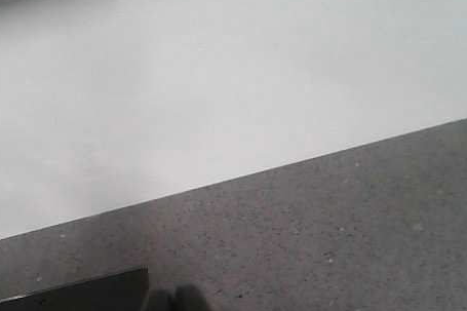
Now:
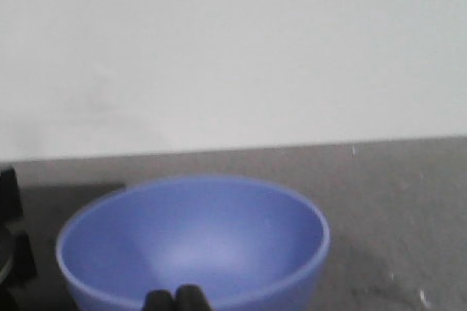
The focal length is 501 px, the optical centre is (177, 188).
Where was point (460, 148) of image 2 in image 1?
[465, 147]
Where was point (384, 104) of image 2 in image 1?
[383, 109]
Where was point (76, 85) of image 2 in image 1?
[60, 158]
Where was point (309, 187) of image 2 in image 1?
[325, 242]
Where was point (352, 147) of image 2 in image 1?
[355, 160]
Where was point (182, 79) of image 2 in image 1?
[170, 130]
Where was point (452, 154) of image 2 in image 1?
[458, 161]
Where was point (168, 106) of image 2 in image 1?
[161, 156]
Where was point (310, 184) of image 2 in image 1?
[325, 236]
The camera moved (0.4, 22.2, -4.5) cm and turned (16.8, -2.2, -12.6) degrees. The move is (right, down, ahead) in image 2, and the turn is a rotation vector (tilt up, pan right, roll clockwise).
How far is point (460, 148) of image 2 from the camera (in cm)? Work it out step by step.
Same point in image 1: (465, 147)
Lens distortion: small
Without the rotation = (465, 147) rotated by (-16.8, 2.2, 12.6) degrees = (488, 366)
Disparity in y = 366 − 148 = 218 px
Pixels from centre = 366 − 188 = 178 px
Depth = (focal length × move down − pixels from centre × move ahead) ÷ disparity = (501 × 22.2 − 178 × (-4.5)) ÷ 218 = (11122.2 − (-801)) ÷ 218 = 11923.2 ÷ 218 = 54.7 cm
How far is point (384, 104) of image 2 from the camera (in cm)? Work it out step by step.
Same point in image 1: (383, 109)
Lens distortion: small
Without the rotation = (383, 109) rotated by (-16.8, 2.2, 12.6) degrees = (404, 306)
Disparity in y = 306 − 104 = 202 px
Pixels from centre = 306 − 188 = 118 px
Depth = (focal length × move down − pixels from centre × move ahead) ÷ disparity = (501 × 22.2 − 118 × (-4.5)) ÷ 202 = (11122.2 − (-531)) ÷ 202 = 11653.2 ÷ 202 = 57.7 cm
